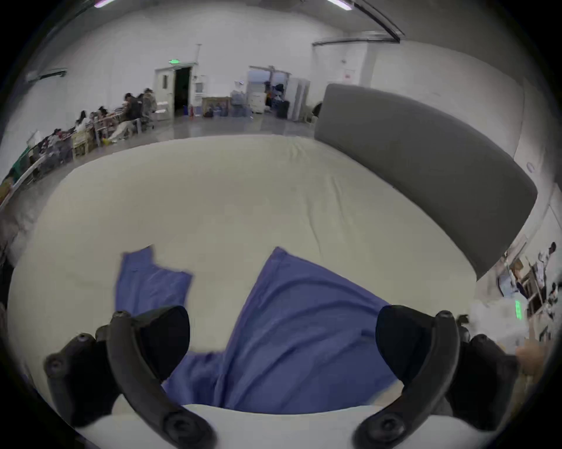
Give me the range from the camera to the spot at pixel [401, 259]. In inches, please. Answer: about 14.8 in
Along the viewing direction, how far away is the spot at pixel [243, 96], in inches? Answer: about 192.0 in
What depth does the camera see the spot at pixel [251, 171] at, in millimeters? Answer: about 605 mm
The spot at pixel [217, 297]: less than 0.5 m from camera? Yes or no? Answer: yes
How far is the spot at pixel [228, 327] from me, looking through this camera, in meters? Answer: about 0.213 m
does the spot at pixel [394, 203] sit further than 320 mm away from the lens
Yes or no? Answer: yes
